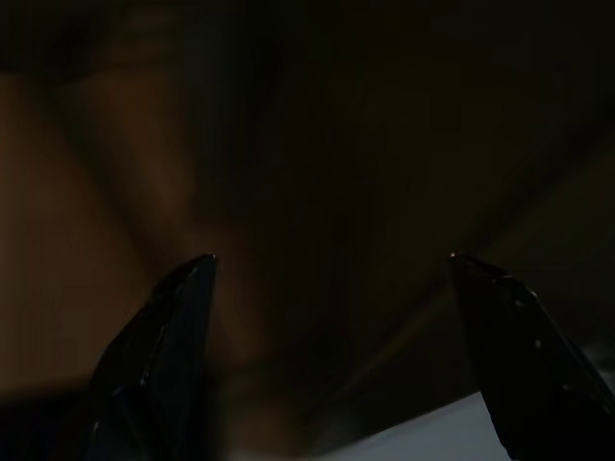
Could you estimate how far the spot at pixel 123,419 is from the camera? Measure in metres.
0.065 metres.
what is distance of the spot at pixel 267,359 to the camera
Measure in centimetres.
79.3 centimetres.
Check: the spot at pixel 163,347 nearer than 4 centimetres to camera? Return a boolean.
False
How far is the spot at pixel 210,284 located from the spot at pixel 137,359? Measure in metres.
0.038 metres.
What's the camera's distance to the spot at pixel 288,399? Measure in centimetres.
84.3 centimetres.
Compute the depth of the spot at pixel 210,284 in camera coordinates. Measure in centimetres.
10.6 centimetres.
